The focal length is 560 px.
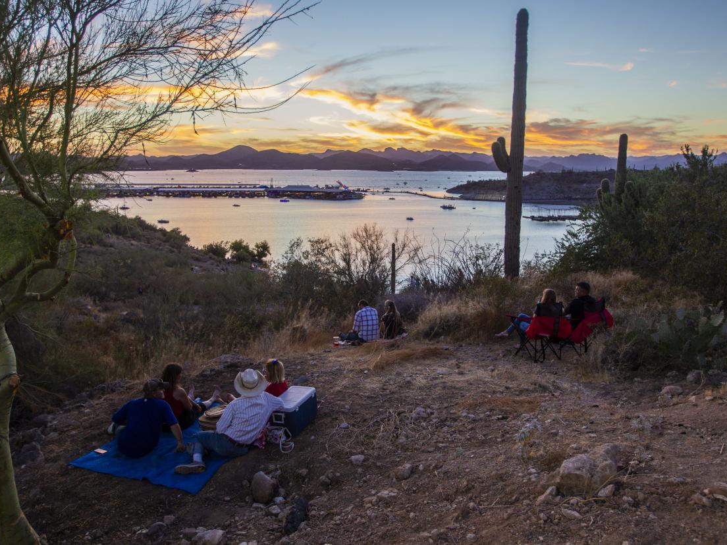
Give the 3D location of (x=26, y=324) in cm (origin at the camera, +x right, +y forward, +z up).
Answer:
(-450, 739, -69)

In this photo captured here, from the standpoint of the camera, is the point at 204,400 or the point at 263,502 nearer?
the point at 263,502

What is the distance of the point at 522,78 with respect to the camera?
493 inches

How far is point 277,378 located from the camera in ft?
18.3

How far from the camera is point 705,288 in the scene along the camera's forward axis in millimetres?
9507

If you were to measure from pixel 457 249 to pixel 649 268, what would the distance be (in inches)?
198

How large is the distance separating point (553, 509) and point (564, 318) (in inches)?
179

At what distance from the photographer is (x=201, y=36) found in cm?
324

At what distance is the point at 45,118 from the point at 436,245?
52.9 feet

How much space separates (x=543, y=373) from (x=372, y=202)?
58392 millimetres

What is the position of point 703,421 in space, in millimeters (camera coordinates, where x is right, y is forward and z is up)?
(2720, 4555, -1194)

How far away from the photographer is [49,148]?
3.50 m

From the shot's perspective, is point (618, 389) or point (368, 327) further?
point (368, 327)

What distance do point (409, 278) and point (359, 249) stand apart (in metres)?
2.07

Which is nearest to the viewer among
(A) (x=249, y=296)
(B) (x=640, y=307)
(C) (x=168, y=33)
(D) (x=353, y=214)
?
(C) (x=168, y=33)

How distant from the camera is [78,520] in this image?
420 cm

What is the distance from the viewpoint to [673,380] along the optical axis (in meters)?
6.24

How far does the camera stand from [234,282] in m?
18.3

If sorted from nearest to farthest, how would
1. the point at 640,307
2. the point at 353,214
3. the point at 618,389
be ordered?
the point at 618,389, the point at 640,307, the point at 353,214

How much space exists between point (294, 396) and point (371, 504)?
165cm

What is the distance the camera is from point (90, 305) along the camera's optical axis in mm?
15325

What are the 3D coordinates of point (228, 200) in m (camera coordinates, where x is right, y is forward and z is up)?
(-18.20, 75.36, 9.73)

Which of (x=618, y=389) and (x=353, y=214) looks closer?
(x=618, y=389)
